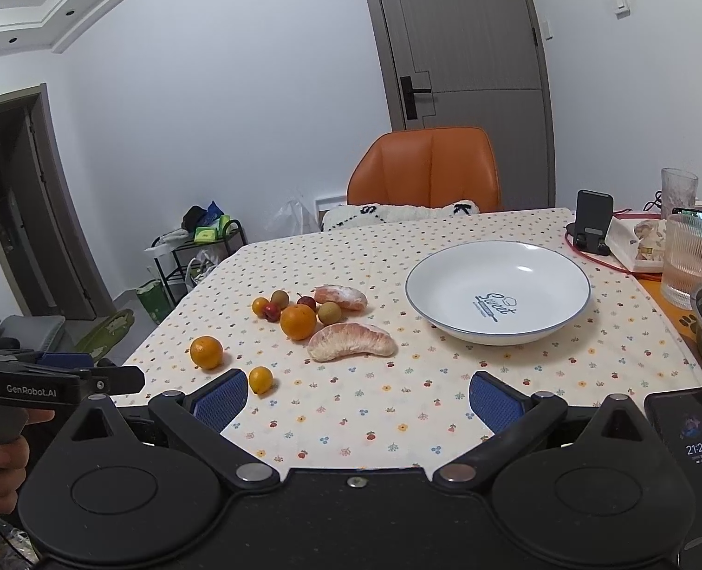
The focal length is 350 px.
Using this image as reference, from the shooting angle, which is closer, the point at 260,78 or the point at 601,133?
the point at 601,133

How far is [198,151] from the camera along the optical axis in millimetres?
1884

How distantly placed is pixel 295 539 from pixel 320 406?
0.264m

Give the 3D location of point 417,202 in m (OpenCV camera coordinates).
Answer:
(0.196, -0.245, 0.993)

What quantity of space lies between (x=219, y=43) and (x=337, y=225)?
5.013 feet

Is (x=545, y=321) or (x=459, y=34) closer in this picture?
(x=545, y=321)

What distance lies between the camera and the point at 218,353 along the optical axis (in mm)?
368

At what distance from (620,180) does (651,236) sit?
3.090 feet

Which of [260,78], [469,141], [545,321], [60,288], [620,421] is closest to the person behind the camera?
[620,421]

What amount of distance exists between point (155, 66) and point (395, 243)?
7.005 ft

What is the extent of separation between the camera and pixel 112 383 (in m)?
0.181

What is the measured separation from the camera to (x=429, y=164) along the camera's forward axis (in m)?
0.948

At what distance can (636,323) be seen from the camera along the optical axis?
0.278m

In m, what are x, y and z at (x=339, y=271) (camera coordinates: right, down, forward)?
(-0.017, -0.020, 0.533)

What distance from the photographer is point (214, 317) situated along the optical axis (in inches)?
18.92

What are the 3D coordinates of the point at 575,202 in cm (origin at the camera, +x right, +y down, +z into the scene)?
(109.6, -40.9, 140.8)

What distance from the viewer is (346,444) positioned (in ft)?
0.829

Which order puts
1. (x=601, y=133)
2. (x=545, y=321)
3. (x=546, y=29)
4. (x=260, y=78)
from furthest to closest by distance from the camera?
(x=260, y=78), (x=546, y=29), (x=601, y=133), (x=545, y=321)

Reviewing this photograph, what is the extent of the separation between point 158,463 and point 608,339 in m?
0.371

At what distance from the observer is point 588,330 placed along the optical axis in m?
0.296

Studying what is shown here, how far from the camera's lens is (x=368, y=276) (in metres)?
0.500

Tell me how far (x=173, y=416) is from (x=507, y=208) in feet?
6.529

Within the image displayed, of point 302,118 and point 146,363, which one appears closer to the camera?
point 146,363
